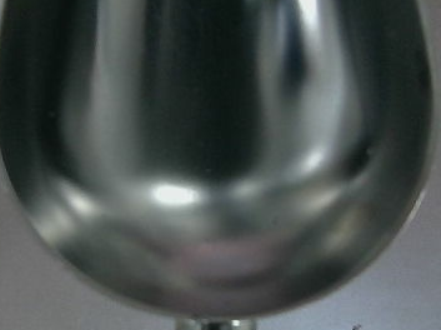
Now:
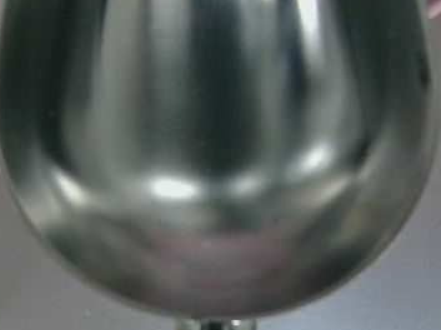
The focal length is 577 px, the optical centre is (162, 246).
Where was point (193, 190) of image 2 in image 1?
moved
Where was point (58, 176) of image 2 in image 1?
moved
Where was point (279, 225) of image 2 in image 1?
moved
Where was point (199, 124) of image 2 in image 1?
moved
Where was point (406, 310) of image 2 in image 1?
[418, 246]
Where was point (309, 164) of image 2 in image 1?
moved
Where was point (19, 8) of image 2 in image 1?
on the gripper
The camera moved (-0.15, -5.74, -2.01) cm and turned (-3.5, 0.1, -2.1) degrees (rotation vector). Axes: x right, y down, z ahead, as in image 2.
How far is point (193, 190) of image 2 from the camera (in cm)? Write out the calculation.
Same point in image 1: it moved, so can't triangulate
Depth by eye: about 10.6 cm
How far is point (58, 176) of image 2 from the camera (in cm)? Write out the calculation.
Same point in image 1: it moved, so can't triangulate
Depth by eye: about 11.5 cm
